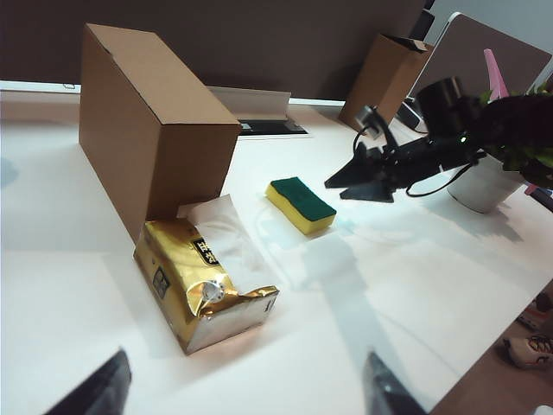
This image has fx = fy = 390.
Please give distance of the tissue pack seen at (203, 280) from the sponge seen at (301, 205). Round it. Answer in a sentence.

The tissue pack seen at (203, 280) and the sponge seen at (301, 205) sit about 27 cm from each other.

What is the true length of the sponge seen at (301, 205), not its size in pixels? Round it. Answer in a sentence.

Measured end to end, the sponge seen at (301, 205) is approximately 12 cm.

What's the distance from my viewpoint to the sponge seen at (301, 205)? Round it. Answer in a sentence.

The sponge seen at (301, 205) sits 62 cm from the camera.

